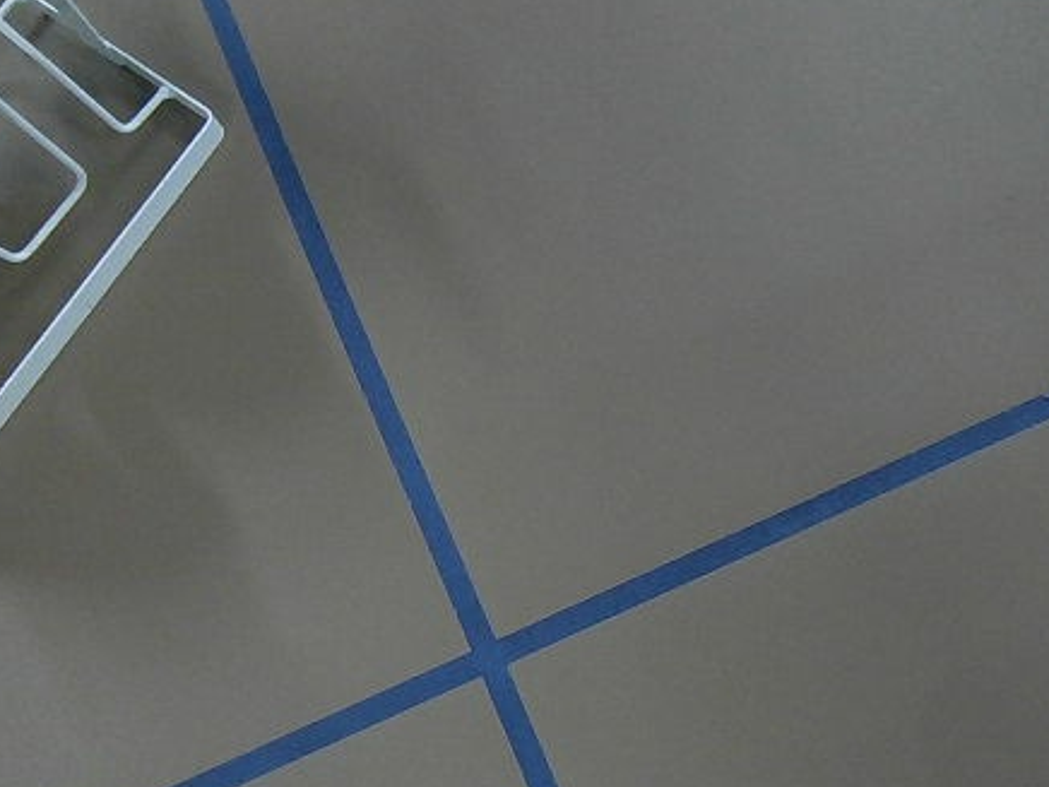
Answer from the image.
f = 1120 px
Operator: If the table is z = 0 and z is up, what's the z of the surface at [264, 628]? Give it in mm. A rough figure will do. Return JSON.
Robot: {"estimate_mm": 0}
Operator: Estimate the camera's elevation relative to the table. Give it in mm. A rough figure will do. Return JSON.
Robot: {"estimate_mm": 420}
